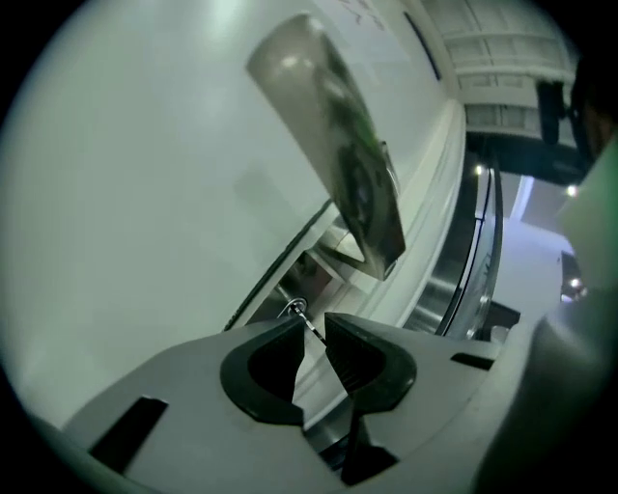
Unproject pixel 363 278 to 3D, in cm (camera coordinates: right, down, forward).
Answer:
(5.6, 3.6, 15.0)

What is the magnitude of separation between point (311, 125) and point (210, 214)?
7.5 cm

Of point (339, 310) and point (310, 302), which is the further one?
point (339, 310)

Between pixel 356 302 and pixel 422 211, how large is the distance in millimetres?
148

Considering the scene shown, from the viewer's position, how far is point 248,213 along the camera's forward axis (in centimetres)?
8.8

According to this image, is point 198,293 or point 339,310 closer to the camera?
point 198,293

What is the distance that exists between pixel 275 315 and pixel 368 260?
0.264ft

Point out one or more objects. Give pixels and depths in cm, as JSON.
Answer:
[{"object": "key", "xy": [297, 311], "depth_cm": 11.8}]

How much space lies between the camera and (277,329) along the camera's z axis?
0.08 m

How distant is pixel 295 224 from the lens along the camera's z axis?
0.11 meters

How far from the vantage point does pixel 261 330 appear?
7.8 cm

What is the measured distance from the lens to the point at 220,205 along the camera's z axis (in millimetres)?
78

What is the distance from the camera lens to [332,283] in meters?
0.13

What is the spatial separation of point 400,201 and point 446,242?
0.34 meters

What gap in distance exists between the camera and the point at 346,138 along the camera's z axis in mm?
35

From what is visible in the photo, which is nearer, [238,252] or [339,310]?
[238,252]

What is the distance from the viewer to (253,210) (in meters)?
0.09

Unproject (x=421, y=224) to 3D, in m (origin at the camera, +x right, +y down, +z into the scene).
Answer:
(0.149, -0.028, 0.169)
